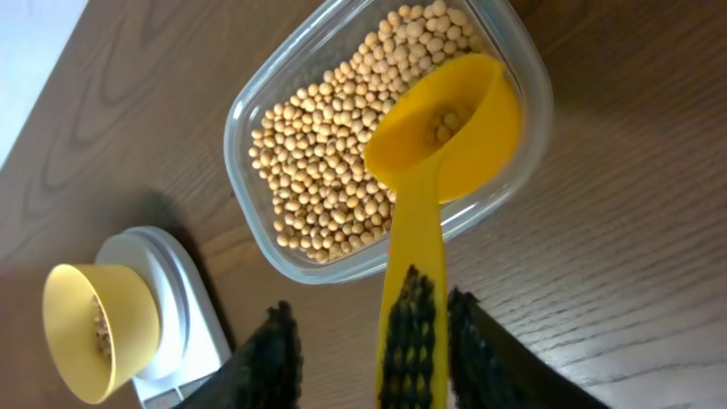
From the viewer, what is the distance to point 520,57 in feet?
0.439

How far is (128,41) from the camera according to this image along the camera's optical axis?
374 mm

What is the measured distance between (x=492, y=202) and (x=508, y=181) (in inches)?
0.41

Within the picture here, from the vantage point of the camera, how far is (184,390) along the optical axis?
0.340m

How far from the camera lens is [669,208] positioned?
171 mm

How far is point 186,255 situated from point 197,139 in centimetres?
10.7

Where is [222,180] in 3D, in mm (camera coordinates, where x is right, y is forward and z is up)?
(-120, 320, 20)

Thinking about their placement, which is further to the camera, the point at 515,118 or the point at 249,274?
the point at 249,274

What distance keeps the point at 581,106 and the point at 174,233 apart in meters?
0.353

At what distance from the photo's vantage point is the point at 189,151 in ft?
1.114

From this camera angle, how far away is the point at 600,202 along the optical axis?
184 mm

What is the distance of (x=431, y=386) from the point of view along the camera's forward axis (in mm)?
71

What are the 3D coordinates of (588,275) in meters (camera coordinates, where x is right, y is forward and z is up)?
(0.118, 0.189, -0.038)

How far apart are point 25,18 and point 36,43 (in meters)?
0.037

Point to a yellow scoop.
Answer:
(449, 126)

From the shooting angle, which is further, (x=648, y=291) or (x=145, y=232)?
(x=145, y=232)

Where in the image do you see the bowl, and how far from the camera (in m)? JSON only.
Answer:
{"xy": [80, 331], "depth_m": 0.348}

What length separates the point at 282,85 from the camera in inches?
7.81

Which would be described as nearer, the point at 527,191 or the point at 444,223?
the point at 444,223
